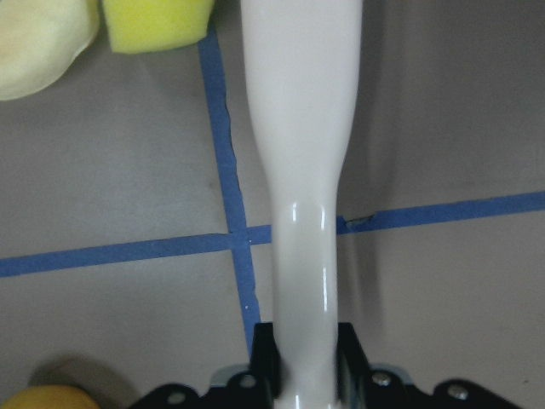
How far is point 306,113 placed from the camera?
0.129 m

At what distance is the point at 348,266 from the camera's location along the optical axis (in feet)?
0.674

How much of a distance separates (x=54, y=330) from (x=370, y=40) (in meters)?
0.219

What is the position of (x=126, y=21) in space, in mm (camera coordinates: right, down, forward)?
(-57, -68, 148)

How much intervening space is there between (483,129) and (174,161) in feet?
0.486

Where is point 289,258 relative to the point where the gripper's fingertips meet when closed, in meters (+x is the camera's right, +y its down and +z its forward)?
(-0.007, -0.041, -0.025)

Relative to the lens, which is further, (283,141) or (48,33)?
(48,33)

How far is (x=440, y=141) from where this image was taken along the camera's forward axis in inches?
7.43

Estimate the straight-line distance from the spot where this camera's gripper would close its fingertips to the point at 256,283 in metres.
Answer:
0.055

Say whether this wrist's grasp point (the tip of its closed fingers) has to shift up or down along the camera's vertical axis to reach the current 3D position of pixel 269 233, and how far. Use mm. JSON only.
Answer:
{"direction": "up", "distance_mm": 44}

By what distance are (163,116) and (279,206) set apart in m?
0.084

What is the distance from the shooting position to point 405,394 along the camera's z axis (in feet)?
0.351

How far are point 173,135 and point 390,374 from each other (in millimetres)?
136

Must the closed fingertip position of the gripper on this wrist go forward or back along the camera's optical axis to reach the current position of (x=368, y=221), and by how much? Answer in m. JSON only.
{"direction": "forward", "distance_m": 0.040}

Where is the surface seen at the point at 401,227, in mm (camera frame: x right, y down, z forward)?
(63, 13, 200)

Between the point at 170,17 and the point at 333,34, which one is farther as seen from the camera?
the point at 170,17

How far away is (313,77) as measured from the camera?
0.415 feet

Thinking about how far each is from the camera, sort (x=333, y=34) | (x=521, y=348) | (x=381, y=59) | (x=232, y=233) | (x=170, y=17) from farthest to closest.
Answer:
1. (x=521, y=348)
2. (x=232, y=233)
3. (x=381, y=59)
4. (x=170, y=17)
5. (x=333, y=34)

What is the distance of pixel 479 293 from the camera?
0.691 ft

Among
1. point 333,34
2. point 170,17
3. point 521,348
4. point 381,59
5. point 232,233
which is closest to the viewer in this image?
point 333,34

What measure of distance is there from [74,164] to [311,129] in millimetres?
124

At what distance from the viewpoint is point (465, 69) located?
0.591 feet

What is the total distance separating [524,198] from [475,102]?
0.183 ft

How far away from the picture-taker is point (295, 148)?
13.0cm

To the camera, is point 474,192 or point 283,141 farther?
point 474,192

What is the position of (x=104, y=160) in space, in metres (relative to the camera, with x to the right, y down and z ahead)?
(-0.083, -0.020, 0.189)

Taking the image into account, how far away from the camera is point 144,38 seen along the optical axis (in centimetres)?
15.2
